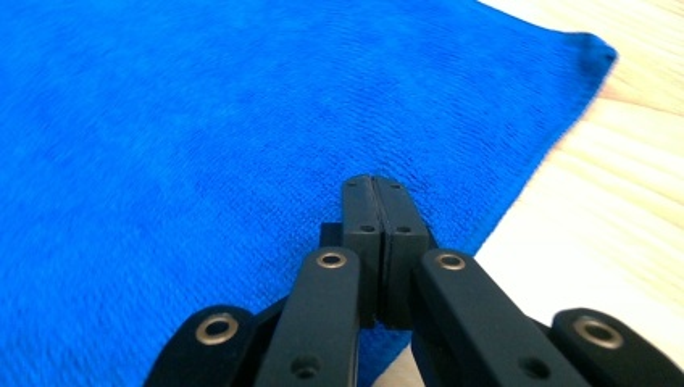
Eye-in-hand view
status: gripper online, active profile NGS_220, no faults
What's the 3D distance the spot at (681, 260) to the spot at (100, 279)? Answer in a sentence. distance from the spot at (681, 260) to the spot at (100, 279) is roughly 18.8 cm
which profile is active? The active profile is NGS_220.
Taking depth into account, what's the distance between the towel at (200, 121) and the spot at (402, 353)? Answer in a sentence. The distance of the towel at (200, 121) from the spot at (402, 353) is about 12.5 cm.
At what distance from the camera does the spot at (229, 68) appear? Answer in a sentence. Along the camera's viewing axis, the spot at (229, 68) is 17.0 cm out.
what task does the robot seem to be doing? handling a cloth, maybe folding it
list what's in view blue cloth, light wood surface, black gripper
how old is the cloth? Can't tell its age from a photo.
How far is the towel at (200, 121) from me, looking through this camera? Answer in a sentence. From the lens, the towel at (200, 121) is about 15.5 cm away.
